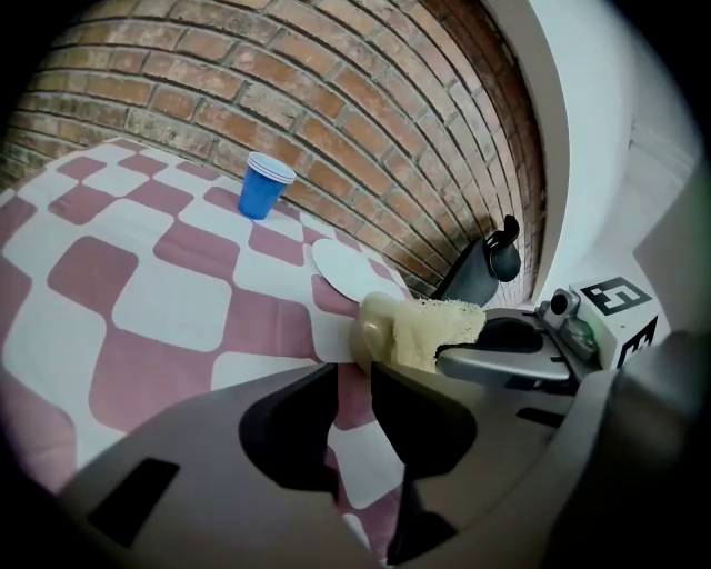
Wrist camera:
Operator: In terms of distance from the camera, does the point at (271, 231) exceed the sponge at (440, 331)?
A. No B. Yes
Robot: B
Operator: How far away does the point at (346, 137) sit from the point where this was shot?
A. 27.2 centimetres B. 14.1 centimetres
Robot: A
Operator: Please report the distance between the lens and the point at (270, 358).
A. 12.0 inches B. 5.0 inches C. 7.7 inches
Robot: B
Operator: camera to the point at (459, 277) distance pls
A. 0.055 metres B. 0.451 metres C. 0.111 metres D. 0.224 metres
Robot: B
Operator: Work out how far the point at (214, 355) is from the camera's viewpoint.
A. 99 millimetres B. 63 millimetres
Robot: A
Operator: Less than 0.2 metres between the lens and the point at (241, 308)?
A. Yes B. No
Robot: A
